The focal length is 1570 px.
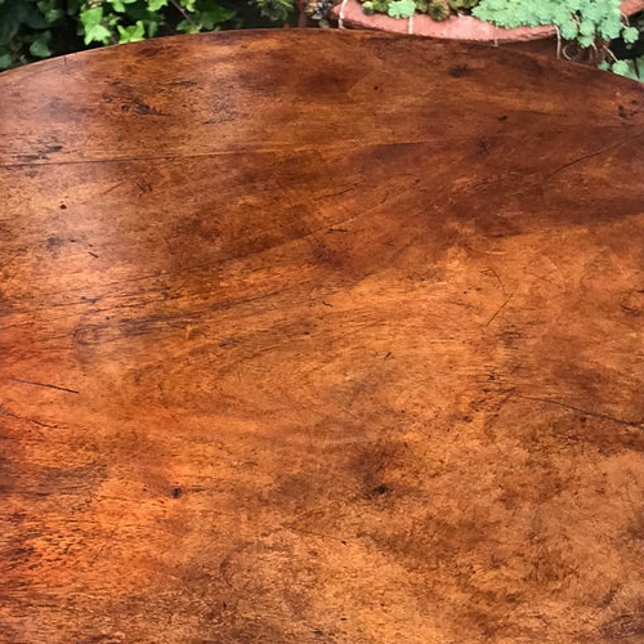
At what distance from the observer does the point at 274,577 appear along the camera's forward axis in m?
1.25

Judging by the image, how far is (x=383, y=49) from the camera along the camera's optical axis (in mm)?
1976

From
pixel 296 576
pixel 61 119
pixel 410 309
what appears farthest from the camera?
pixel 61 119

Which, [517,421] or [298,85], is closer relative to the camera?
[517,421]

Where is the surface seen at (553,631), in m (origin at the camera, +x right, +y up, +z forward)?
(0.18, -0.24, 1.20)

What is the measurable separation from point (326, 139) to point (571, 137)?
0.92ft

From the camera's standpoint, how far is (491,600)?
123 cm

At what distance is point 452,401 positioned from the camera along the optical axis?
144 centimetres

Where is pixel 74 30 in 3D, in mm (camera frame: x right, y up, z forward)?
(-630, 739, 4022)

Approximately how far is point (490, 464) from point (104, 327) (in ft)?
1.36

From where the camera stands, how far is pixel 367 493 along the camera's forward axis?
1328mm

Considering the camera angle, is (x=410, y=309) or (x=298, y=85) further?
(x=298, y=85)

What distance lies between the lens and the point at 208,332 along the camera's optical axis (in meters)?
1.53

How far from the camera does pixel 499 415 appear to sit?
1.42 metres

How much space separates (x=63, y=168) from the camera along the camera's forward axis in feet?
5.80

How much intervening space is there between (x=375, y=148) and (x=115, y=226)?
0.32m

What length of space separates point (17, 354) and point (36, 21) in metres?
2.49

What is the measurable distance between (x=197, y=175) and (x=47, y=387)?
0.40m

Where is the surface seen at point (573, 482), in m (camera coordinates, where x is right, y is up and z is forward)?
(0.22, -0.14, 1.34)

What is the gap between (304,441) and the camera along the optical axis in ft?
4.55

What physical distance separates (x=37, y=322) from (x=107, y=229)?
0.18 metres

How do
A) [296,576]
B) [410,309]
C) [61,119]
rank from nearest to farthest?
[296,576] → [410,309] → [61,119]

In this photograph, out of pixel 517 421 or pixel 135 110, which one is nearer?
pixel 517 421
